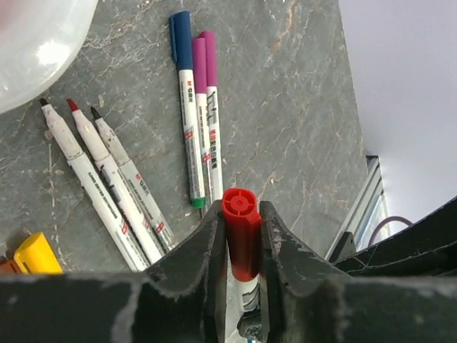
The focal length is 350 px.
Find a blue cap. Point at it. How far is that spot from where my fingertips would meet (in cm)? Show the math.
Where the fingertips would meet: pixel (243, 206), depth ≈ 14.9 cm
Blue cap: pixel (180, 30), depth ≈ 24.3 cm
Forward = object depth - fingertip depth = 24.3 - 14.9 = 9.4 cm
Right of the fingertips ≈ -4.5 cm
Down from the fingertips ≈ -11.0 cm
Distance = √(forward² + right² + down²) = √(9.4² + (-4.5)² + (-11.0)²) = 15.2 cm
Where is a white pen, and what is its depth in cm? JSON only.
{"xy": [118, 229], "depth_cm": 19.8}
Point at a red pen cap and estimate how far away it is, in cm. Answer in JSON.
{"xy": [241, 217], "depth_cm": 11.3}
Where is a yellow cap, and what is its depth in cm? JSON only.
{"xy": [34, 258], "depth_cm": 16.0}
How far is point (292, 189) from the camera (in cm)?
39.2
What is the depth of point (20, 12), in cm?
7.4
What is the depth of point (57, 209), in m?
0.179
